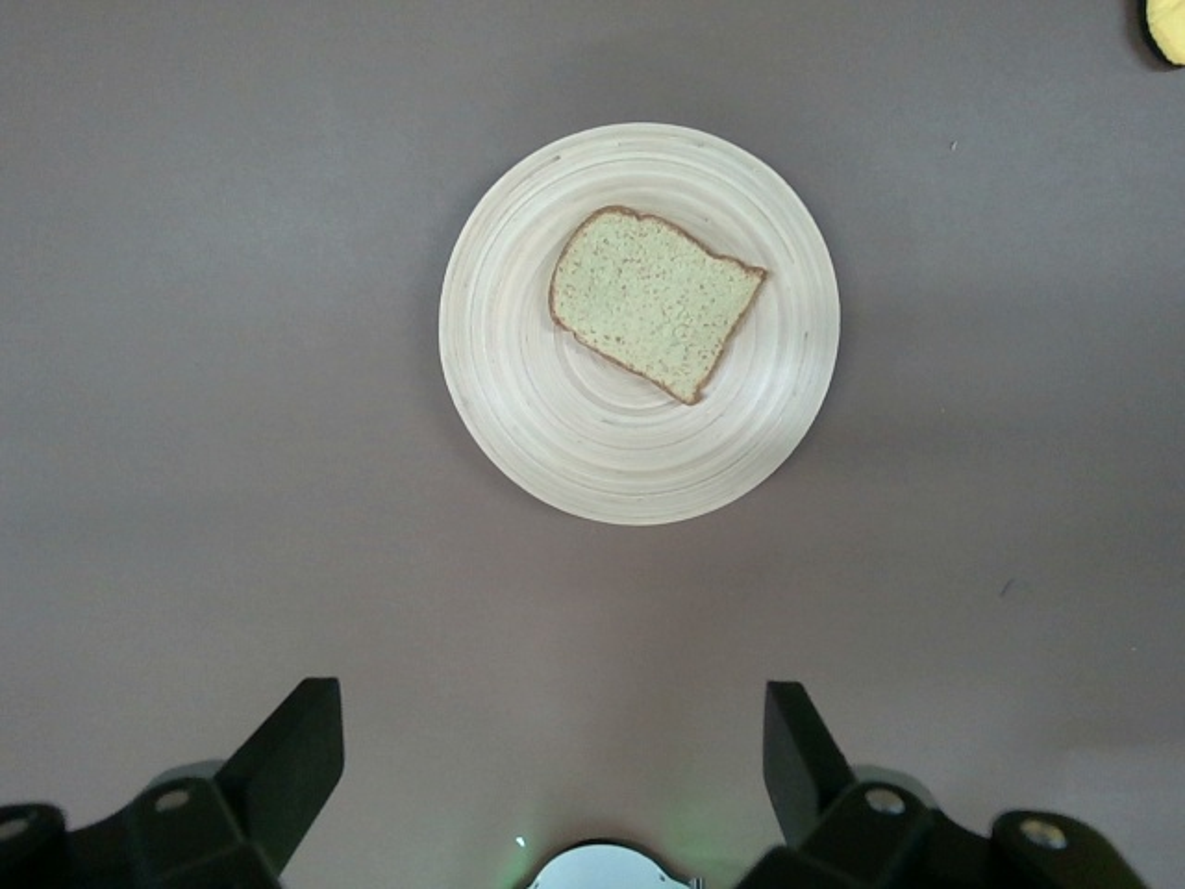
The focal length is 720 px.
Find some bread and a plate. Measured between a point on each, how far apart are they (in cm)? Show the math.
Bread: pixel (654, 302), depth: about 54.5 cm
Plate: pixel (556, 425), depth: about 58.4 cm
Offset in the image plane: about 11.9 cm
Depth offset = 58.4 - 54.5 = 3.9 cm
Total distance = sqrt(offset in the image plane^2 + depth offset^2) = sqrt(11.9^2 + 3.9^2) = 12.5 cm
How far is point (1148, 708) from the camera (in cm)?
66.6
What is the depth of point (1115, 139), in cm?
54.1
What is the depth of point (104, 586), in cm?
63.8
